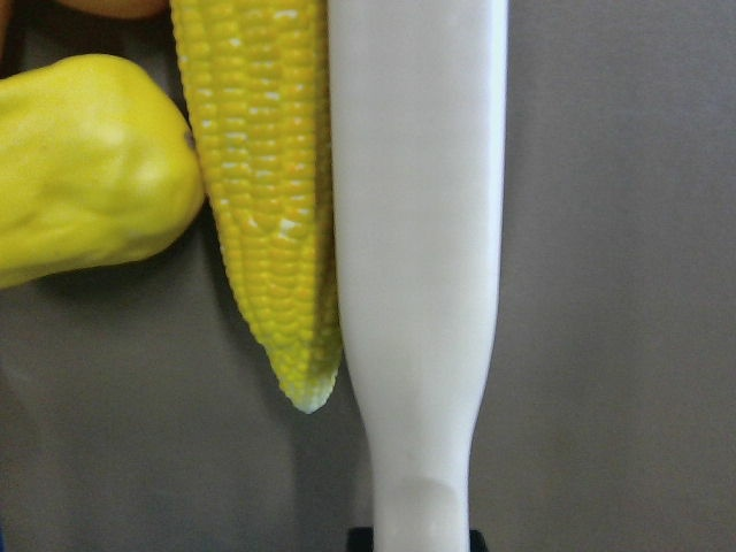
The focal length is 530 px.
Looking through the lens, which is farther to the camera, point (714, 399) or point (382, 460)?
point (714, 399)

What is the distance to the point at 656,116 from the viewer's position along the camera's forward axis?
18.4cm

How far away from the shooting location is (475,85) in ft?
0.363

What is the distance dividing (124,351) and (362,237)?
12.3cm

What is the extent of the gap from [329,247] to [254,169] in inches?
1.10

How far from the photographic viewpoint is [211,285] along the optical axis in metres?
0.191

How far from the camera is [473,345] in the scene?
0.394 feet

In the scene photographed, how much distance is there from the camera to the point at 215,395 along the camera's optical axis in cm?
20.2

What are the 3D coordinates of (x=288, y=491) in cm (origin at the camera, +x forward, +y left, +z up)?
(21.5, 3.3, -8.8)

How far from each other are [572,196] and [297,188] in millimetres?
106

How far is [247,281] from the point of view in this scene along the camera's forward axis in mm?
146

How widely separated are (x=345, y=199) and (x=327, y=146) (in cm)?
2.1

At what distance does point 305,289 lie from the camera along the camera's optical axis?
0.471ft

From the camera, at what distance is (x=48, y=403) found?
0.654 feet

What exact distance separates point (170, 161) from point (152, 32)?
5.3 cm

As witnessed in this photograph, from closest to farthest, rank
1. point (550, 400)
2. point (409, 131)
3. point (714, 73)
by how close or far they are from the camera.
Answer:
point (409, 131)
point (714, 73)
point (550, 400)

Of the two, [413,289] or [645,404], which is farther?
[645,404]

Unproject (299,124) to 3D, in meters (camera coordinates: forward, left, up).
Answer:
(0.132, 0.017, 0.037)

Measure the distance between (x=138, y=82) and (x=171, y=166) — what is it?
2.5cm

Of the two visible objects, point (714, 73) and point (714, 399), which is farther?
point (714, 399)

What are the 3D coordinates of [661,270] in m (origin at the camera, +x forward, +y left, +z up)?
(0.200, -0.110, 0.001)

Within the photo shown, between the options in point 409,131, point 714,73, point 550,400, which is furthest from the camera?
point 550,400

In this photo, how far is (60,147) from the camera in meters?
0.134
